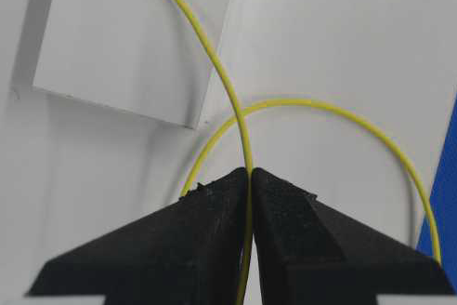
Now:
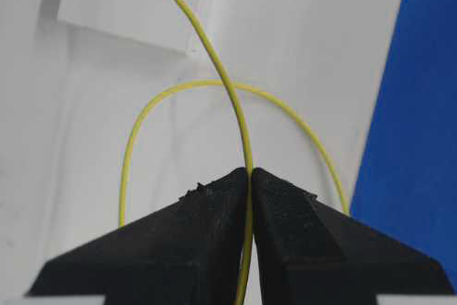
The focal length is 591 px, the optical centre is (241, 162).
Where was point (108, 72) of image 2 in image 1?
[96, 149]
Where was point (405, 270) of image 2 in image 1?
on the gripper
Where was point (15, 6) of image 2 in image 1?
out of view
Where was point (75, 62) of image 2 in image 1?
[56, 138]
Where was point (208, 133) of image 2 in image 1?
hidden
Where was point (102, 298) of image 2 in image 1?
on the gripper
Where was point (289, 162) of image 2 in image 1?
hidden
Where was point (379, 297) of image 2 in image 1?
on the gripper
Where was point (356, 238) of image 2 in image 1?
on the gripper
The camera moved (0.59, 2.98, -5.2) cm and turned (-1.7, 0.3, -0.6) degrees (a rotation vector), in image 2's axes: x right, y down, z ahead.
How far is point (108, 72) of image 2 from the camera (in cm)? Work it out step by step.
Match in image 1: (96, 149)
Lens distortion: small
Without the rotation = (96, 149) rotated by (1.7, -0.3, 0.6) degrees = (93, 130)
Disparity in y = 130 - 72 = 58 px
Pixels from centre = 130 - 162 = -32 px
Depth = (focal length × move down - pixels from centre × move ahead) / disparity = (591 × 2.98 - (-32) × (-5.2)) / 58 = (1761.18 - 166.4) / 58 = 1594.78 / 58 = 27.5 cm
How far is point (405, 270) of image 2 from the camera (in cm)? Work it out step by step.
Match in image 1: it moves with the camera, so can't triangulate
Depth ≈ 7.4 cm
